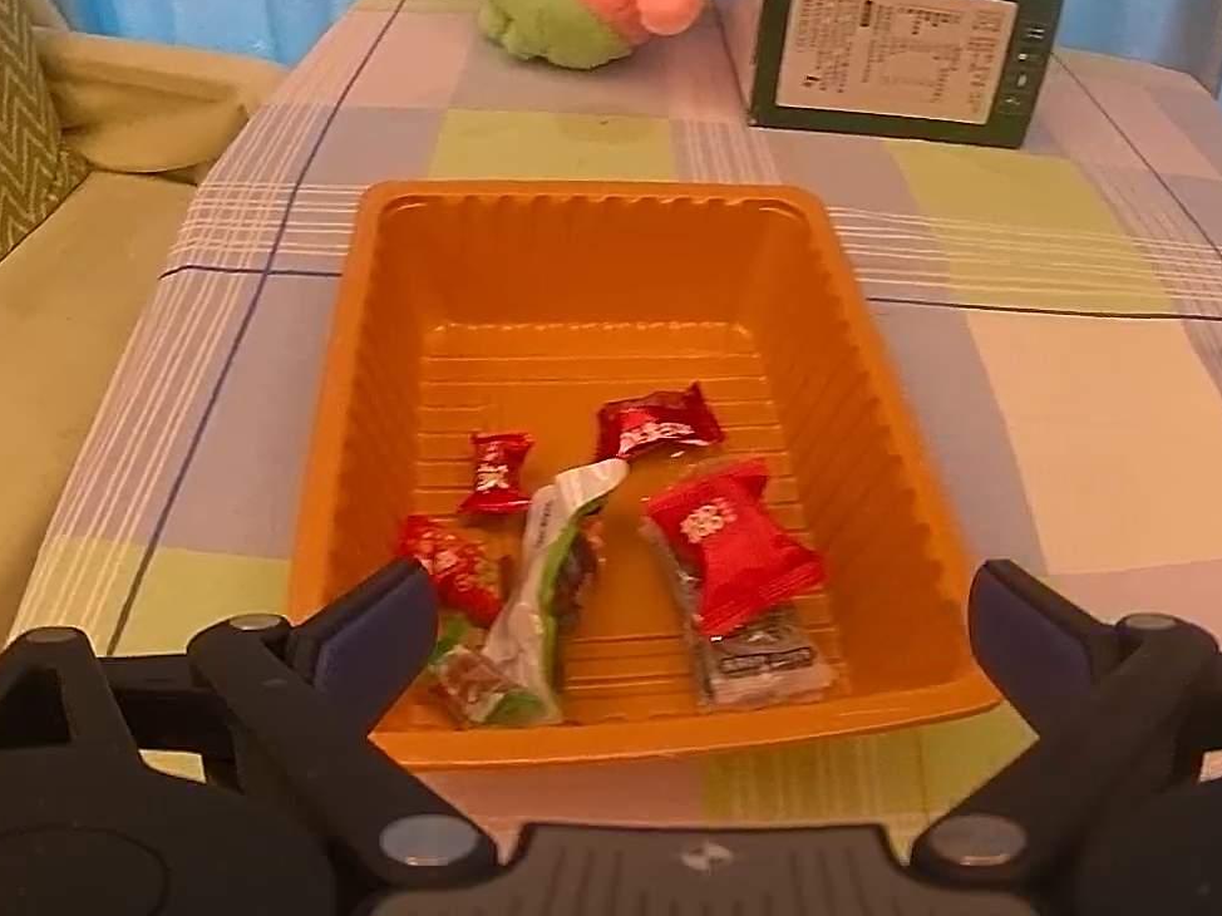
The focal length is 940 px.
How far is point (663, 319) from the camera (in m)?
0.453
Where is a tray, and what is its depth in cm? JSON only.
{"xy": [488, 306], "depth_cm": 43.4}
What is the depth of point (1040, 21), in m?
0.575
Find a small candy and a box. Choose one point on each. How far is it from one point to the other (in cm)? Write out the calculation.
Small candy: pixel (655, 419), depth ~ 38.7 cm
Box: pixel (913, 34), depth ~ 57.8 cm
Offset in the image plane ~ 28.0 cm
Depth offset = 57.8 - 38.7 = 19.1 cm
Total distance = sqrt(offset in the image plane**2 + depth offset**2) = sqrt(28.0**2 + 19.1**2) = 33.9 cm
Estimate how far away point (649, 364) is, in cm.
43.2
